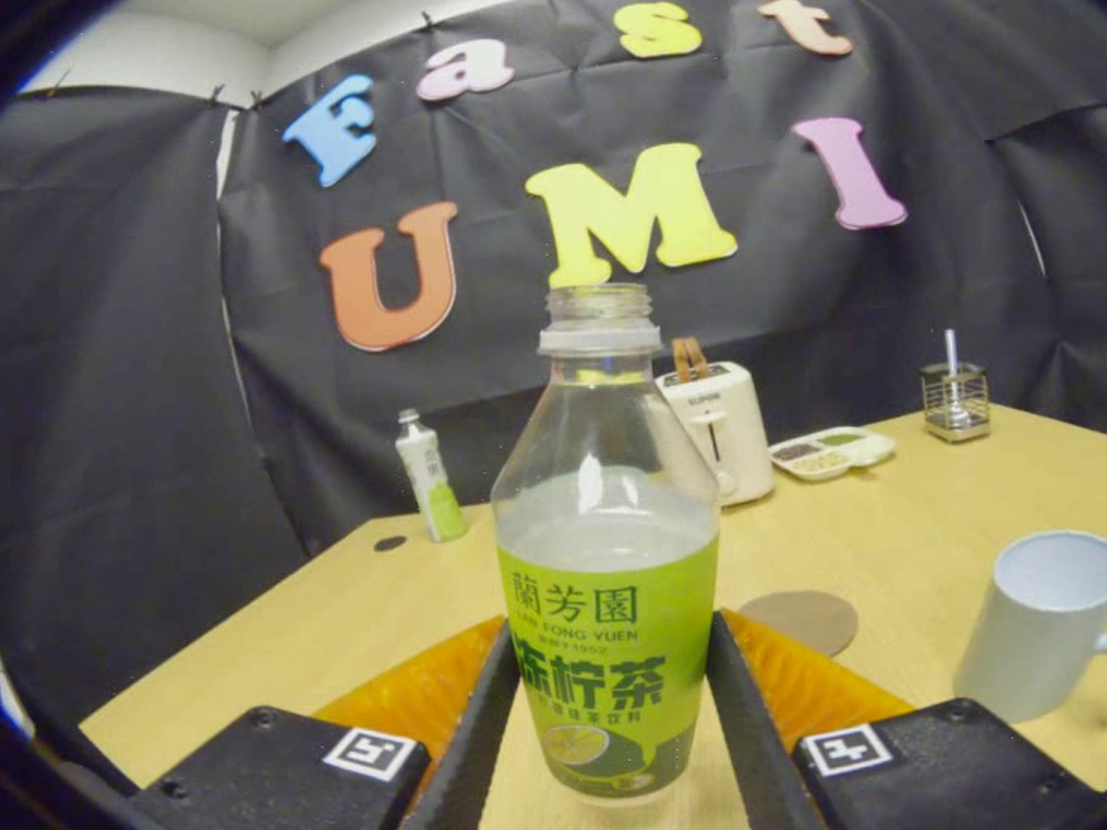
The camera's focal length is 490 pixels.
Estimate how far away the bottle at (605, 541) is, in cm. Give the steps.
True size ≈ 5.6 cm
Edge pixels: (498, 553), (718, 529)
Apparent size = √((718 − 498)² + (553 − 529)²) = 221 px
Distance = focal length × true size / apparent size = 490 × 5.6 / 221 = 12.4 cm
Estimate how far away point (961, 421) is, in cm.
50.9
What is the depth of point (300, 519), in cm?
87.5
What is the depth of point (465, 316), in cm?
84.0
